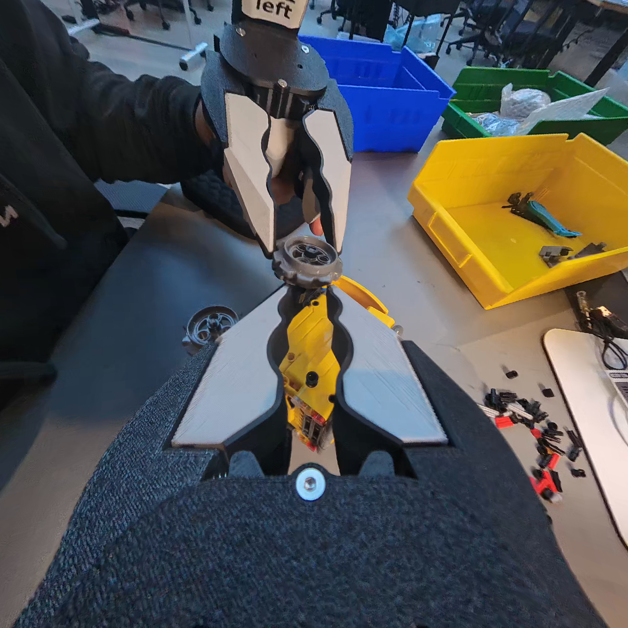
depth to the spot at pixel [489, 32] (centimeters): 315
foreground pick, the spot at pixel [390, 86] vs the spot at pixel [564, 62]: spot at pixel [390, 86]
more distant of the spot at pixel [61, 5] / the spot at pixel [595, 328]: spot at pixel [61, 5]
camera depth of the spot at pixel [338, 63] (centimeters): 53
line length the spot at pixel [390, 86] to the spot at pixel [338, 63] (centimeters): 13
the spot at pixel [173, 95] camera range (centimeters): 24
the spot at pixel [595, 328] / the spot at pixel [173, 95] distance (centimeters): 54
